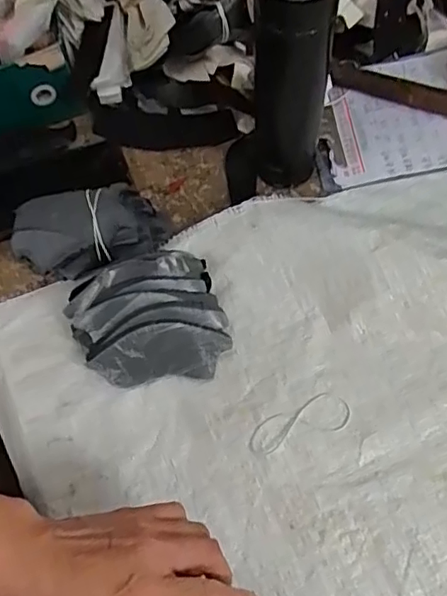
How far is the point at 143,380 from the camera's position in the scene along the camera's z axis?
1.673ft

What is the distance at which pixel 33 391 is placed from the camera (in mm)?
514

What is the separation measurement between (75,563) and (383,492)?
0.271m

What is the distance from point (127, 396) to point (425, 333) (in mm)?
280

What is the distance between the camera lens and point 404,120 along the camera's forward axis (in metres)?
0.617

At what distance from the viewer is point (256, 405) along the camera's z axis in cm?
50.2

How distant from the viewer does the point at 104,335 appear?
19.76 inches

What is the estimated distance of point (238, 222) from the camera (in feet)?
1.847

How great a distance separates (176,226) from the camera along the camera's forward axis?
1.910ft

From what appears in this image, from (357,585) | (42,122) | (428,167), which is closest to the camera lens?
(357,585)

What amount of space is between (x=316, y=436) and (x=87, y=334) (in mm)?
221

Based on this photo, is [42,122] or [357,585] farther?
[42,122]

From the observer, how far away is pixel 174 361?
0.506m

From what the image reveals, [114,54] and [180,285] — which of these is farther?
[114,54]

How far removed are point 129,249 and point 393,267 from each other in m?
0.250

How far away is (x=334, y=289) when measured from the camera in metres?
0.531

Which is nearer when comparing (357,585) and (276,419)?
(357,585)

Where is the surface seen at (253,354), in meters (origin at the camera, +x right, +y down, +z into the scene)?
(0.029, 0.053, 0.527)

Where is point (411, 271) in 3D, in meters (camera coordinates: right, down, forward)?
(0.173, -0.024, 0.516)

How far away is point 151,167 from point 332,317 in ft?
0.853

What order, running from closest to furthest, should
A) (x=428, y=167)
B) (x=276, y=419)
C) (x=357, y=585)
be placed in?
1. (x=357, y=585)
2. (x=276, y=419)
3. (x=428, y=167)

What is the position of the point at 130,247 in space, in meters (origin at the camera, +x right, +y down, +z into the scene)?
(-0.089, -0.048, 0.547)

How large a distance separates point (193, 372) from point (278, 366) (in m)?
0.078
